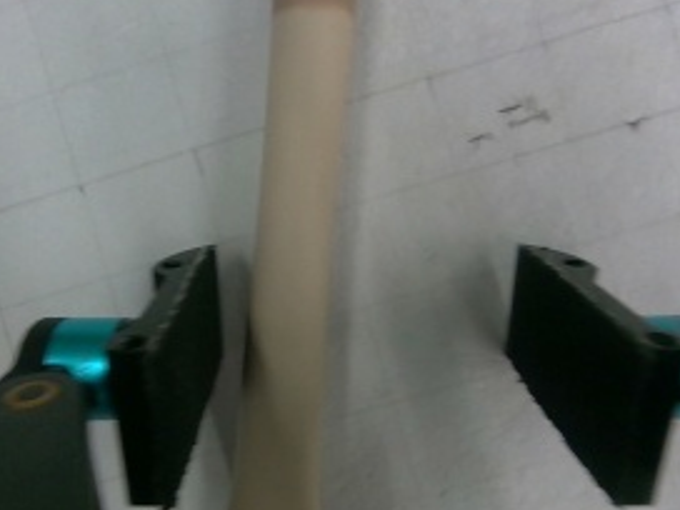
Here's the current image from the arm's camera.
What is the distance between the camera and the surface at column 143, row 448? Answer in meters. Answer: The depth is 0.063m.
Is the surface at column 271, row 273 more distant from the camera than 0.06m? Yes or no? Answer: yes
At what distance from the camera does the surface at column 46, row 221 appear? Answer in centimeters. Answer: About 10.6cm.
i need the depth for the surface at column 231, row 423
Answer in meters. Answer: Around 0.107m.
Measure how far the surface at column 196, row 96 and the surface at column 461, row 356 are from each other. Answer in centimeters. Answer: 7.3cm or so.
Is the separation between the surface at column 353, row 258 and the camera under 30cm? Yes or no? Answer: yes
